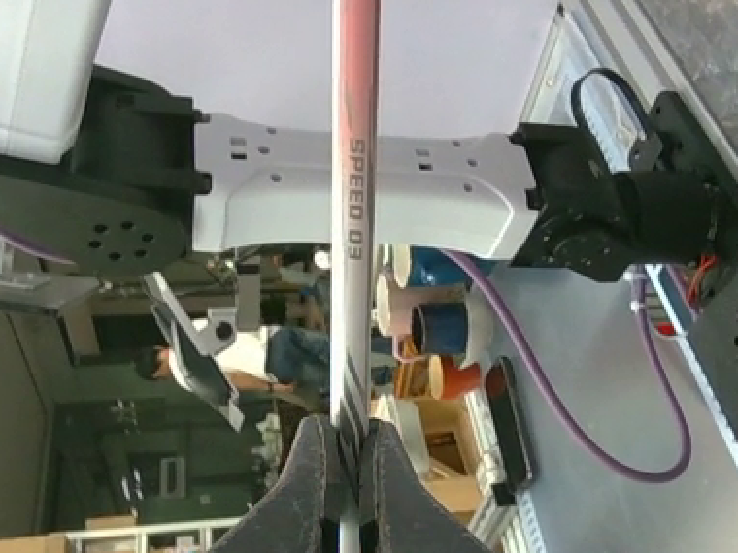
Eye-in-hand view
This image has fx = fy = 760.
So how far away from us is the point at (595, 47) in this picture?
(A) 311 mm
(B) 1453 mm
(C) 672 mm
(C)
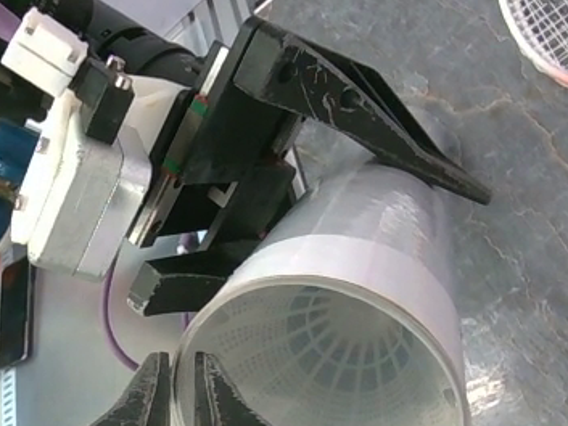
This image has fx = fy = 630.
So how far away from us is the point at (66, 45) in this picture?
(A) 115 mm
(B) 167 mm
(B)
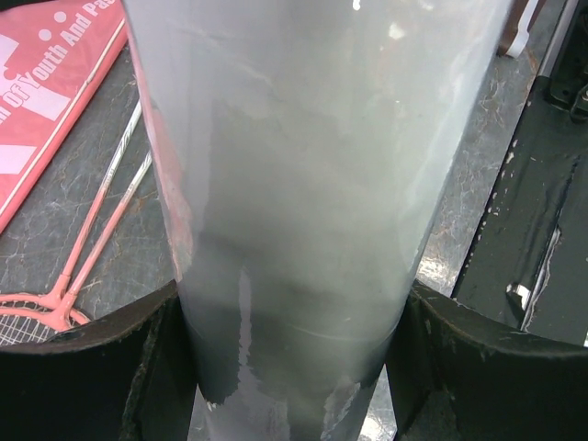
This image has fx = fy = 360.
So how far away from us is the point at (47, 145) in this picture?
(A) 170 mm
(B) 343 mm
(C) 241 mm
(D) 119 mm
(B)
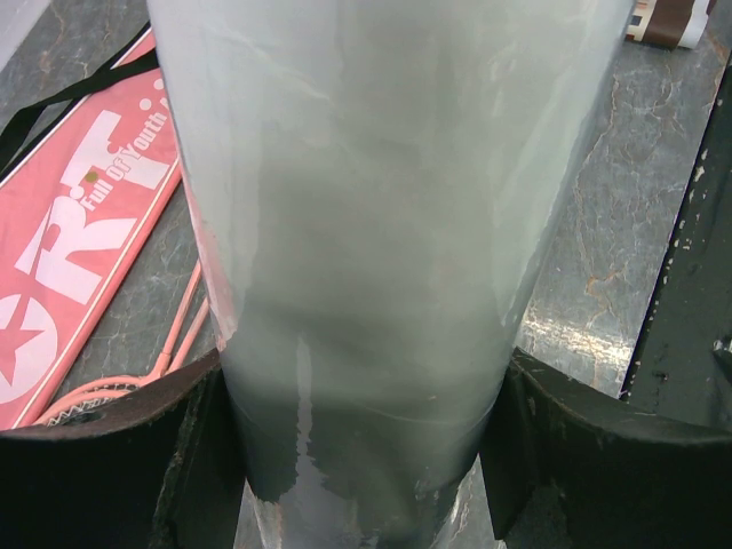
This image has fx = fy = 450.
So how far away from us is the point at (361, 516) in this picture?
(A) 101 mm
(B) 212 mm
(A)
